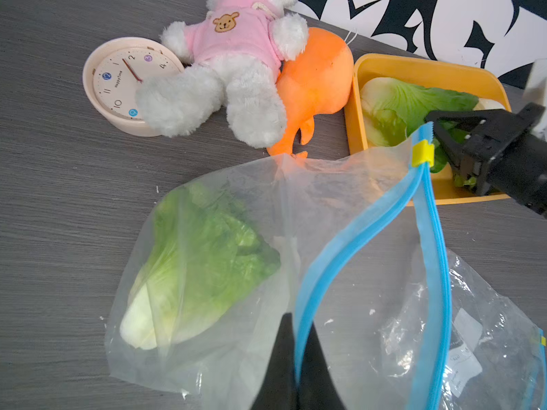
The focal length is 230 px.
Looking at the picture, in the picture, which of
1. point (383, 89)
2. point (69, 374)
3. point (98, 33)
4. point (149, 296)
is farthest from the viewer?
point (98, 33)

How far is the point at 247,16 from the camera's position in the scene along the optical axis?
0.962 ft

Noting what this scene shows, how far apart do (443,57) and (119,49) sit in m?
0.655

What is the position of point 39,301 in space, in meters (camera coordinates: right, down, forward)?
(-0.265, 0.102, 0.289)

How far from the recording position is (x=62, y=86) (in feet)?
1.090

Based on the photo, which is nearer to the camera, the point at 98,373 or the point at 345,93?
the point at 98,373

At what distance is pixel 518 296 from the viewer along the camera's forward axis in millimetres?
416

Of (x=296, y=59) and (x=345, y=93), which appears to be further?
(x=345, y=93)

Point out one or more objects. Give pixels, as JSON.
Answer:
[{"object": "yellow slider", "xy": [422, 152]}, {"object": "clear zipper bag", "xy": [264, 219]}]

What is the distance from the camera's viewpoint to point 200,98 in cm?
28.5

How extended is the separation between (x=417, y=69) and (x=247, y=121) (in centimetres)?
35.5

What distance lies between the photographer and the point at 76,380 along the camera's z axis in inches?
11.09

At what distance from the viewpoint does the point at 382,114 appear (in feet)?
1.077

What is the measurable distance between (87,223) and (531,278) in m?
0.780

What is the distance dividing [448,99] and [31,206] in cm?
56.0

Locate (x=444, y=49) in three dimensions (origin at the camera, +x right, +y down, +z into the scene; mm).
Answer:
(396, -338, 488)

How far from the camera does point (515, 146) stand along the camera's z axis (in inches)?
8.28

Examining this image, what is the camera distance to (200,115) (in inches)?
11.42
